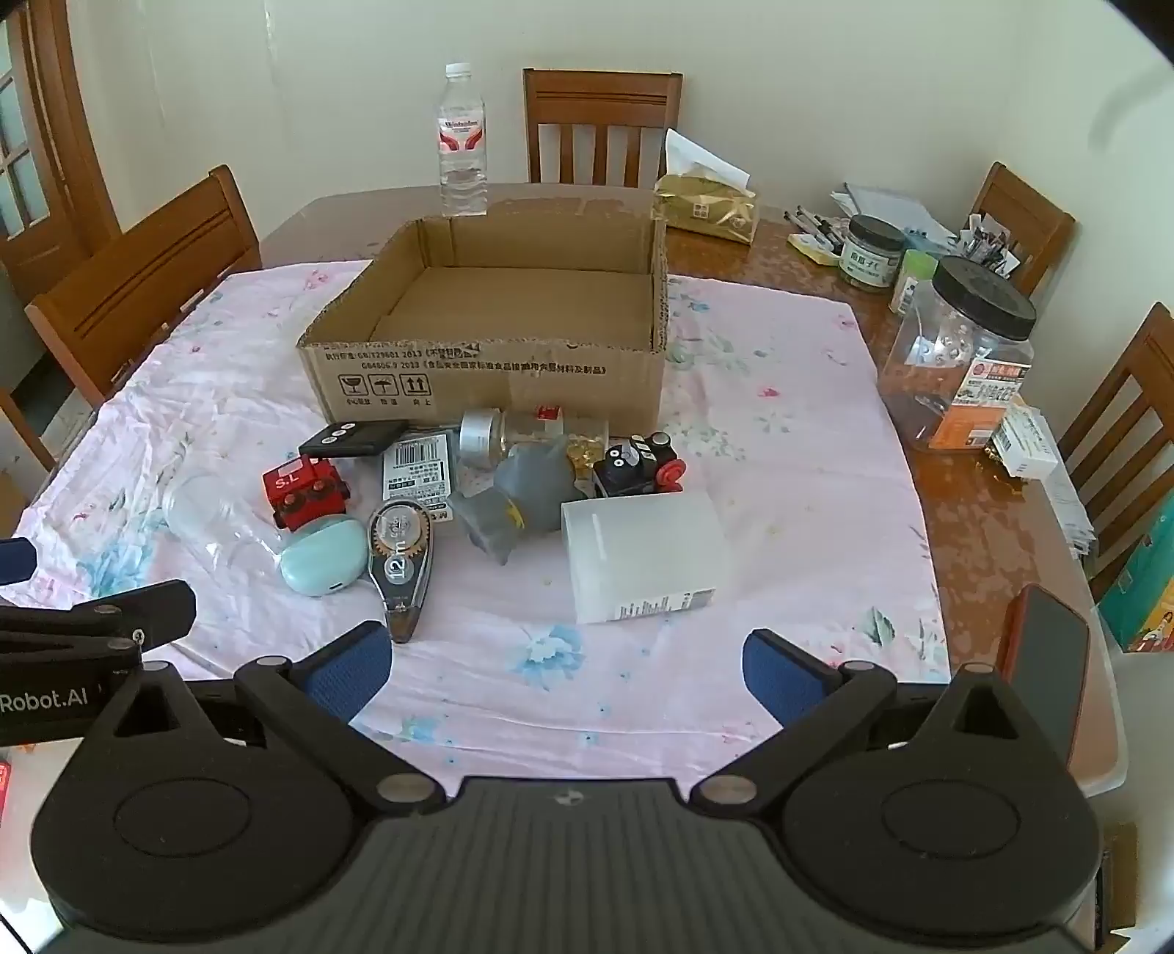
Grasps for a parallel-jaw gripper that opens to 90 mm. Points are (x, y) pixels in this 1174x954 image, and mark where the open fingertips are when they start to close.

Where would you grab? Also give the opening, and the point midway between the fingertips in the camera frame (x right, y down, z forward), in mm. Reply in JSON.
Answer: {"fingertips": [[168, 537], [238, 505]], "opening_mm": 62, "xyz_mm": [-255, 12, 319]}

